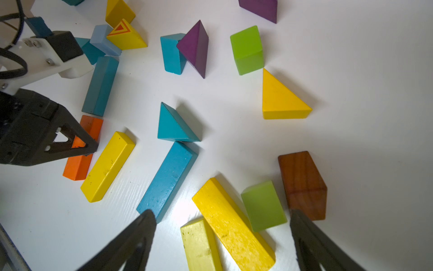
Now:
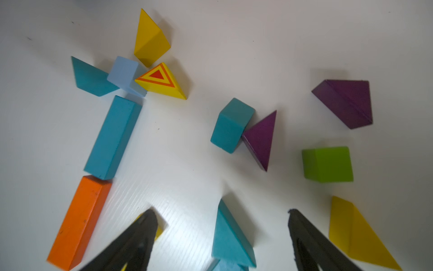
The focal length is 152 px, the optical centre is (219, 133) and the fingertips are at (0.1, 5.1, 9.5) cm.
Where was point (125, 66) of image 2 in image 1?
[99, 30]
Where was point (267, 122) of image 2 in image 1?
[193, 32]
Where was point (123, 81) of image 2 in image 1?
[99, 39]
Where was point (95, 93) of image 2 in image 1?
[90, 63]
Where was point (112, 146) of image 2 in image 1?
[98, 90]
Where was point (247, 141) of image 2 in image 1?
[181, 51]
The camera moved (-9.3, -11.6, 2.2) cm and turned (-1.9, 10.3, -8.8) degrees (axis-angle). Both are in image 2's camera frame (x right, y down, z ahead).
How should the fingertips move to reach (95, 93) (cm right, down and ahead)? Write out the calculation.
Same point in image 1: (90, 63)
Lens distortion: small
With the camera's turn undone = (90, 63) rotated by (1.9, -10.3, 8.8) degrees = (47, 17)
Disparity in y = 17 - 93 = -76 px
Pixels from centre = 17 - 133 = -116 px
Depth = (focal length * move down - pixels from centre * move ahead) / disparity = (152 * (-11.6) - (-116) * 2.2) / (-76) = (-1763.2 - (-255.2)) / (-76) = -1508 / (-76) = 19.8 cm
Right of the camera ~ -16.2 cm
Down from the camera ~ -4.8 cm
From the fingertips = (right, down, depth) - fingertips = (-16.2, -4.8, 19.8) - (0.1, 5.1, 9.5) = (-16.3, -9.9, 10.3) cm
Between the fingers? no
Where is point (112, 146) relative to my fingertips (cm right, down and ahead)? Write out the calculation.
Same point in image 1: (98, 90)
Lens distortion: small
With the camera's turn undone = (98, 90) rotated by (1.9, -10.3, 8.8) degrees = (54, 52)
Disparity in y = 52 - 146 = -94 px
Pixels from centre = 52 - 133 = -81 px
Depth = (focal length * move down - pixels from centre * move ahead) / disparity = (152 * (-11.6) - (-81) * 2.2) / (-94) = (-1763.2 - (-178.2)) / (-94) = -1585 / (-94) = 16.9 cm
Right of the camera = (x - centre x) * depth / focal length = (112 - 219) * 16.9 / 152 = -11.9 cm
Down from the camera = (y - centre y) * depth / focal length = (146 - 133) * 16.9 / 152 = 1.4 cm
From the fingertips = (right, down, depth) - fingertips = (-11.9, 1.4, 16.9) - (0.1, 5.1, 9.5) = (-12.0, -3.7, 7.4) cm
Between the fingers? no
